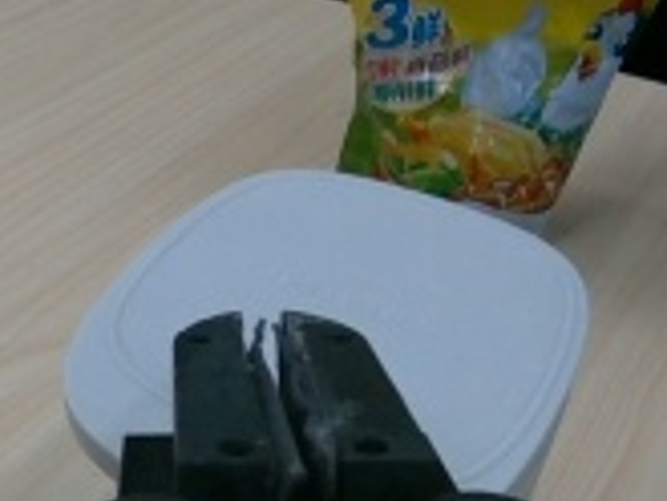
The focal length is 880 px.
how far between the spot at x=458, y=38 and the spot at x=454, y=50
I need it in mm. That's roughly 4 millimetres.
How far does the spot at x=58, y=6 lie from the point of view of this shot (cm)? 54.9 centimetres, roughly.
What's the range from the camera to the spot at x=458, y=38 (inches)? About 12.6 inches.
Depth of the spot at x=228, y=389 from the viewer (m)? That's 0.092 metres.
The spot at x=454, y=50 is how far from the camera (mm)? Somewhere near 323 millimetres.
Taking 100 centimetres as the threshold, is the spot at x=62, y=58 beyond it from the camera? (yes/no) No
